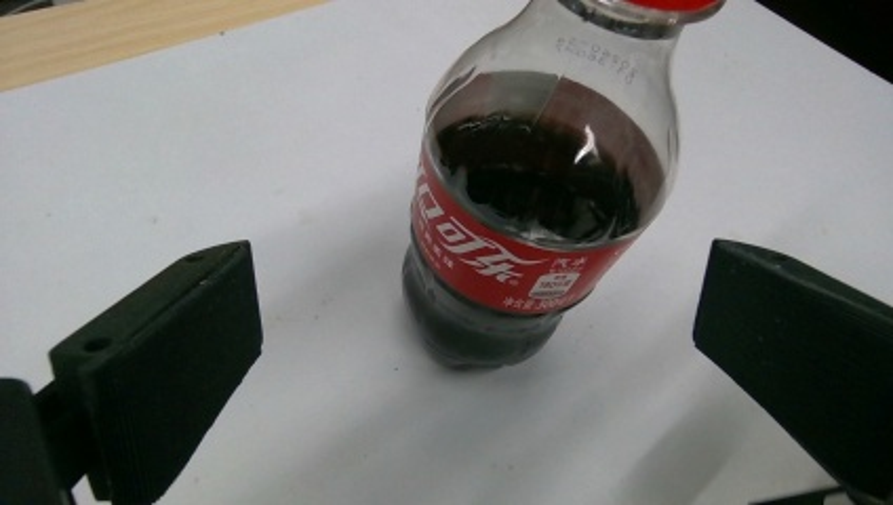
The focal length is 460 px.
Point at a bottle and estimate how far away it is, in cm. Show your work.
Location: (546, 163)
Edge pixels: (423, 138), (659, 203)
Apparent size = √((659 - 423)² + (203 - 138)²) = 245 px
Physical size ≈ 6.3 cm
Distance from the camera = focal length · physical size / apparent size = 460 · 6.3 / 245 = 11.8 cm
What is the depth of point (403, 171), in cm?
22.4
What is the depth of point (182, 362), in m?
0.068
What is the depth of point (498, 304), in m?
0.132
